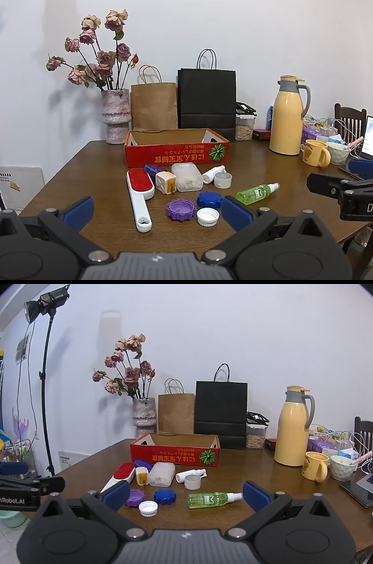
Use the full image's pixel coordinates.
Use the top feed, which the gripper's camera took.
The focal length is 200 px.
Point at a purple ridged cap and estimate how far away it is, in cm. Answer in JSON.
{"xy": [180, 209], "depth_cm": 36.5}
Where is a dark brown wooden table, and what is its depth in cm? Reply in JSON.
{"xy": [73, 173], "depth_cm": 58.2}
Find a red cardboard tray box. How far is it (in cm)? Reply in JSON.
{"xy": [177, 148], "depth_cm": 61.2}
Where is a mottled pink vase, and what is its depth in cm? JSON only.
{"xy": [116, 115], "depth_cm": 84.2}
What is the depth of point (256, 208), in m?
0.379
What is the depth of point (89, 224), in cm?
34.6
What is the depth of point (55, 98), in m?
0.936
